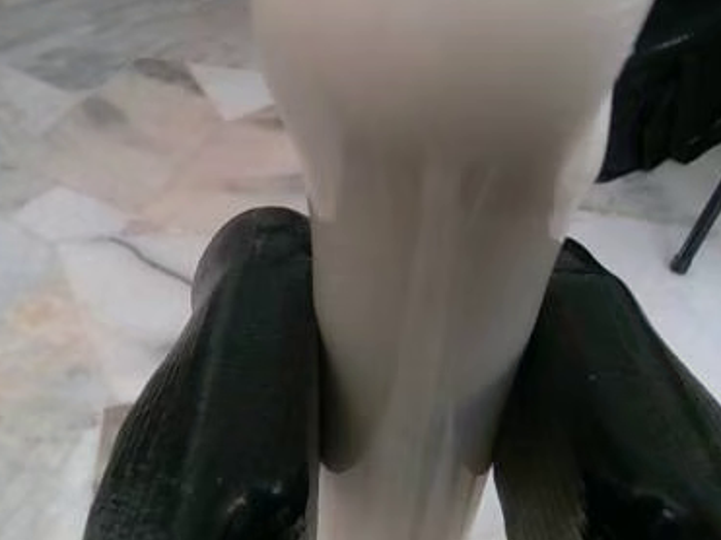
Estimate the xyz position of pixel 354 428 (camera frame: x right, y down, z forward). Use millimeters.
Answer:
(-1, 15, 80)

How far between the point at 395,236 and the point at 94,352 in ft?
3.501

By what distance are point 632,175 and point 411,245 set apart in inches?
51.41

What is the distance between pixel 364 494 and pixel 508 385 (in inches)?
0.86

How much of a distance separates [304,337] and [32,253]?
123.4 centimetres

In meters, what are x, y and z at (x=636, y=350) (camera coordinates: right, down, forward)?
(0.024, 0.007, 0.070)

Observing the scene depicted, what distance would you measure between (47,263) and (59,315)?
0.388 ft

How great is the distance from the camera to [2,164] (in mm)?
1364

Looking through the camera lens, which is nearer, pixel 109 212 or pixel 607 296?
pixel 607 296

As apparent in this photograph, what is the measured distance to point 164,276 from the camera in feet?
3.791

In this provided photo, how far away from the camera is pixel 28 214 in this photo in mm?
1263

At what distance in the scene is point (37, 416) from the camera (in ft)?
3.260

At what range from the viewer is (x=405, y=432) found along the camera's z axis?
77 millimetres

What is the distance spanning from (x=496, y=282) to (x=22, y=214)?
132.6 cm

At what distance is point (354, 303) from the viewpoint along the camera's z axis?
6.8cm

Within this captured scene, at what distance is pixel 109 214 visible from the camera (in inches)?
49.43

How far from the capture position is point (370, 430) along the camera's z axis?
79 mm

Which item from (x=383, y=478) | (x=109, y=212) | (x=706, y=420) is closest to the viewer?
(x=706, y=420)

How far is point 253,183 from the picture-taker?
129.9cm

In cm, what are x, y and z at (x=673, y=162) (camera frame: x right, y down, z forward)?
(51.4, -18.0, 130.5)

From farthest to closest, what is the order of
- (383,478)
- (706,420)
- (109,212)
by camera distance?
(109,212) > (383,478) > (706,420)
